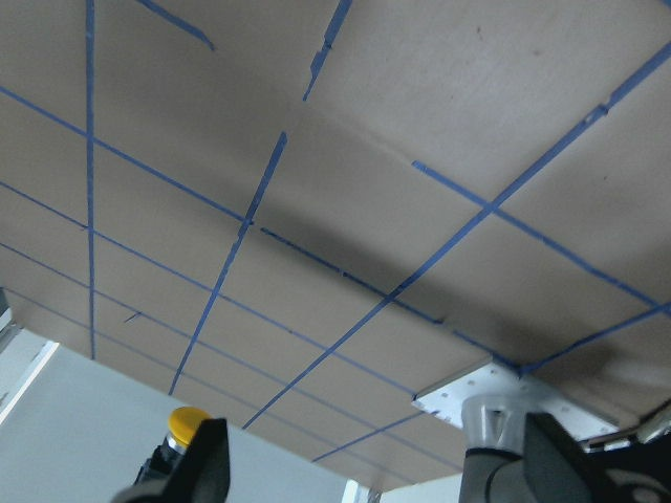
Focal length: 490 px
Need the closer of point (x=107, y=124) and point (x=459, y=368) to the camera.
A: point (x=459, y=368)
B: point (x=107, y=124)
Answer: B
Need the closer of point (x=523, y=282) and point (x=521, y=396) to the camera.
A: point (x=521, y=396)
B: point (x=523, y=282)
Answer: B
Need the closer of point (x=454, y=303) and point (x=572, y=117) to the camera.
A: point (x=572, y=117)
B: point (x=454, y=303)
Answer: A
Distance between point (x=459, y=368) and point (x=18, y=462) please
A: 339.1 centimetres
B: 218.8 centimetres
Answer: B
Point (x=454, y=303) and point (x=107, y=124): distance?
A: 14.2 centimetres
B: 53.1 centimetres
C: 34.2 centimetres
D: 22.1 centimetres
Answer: B
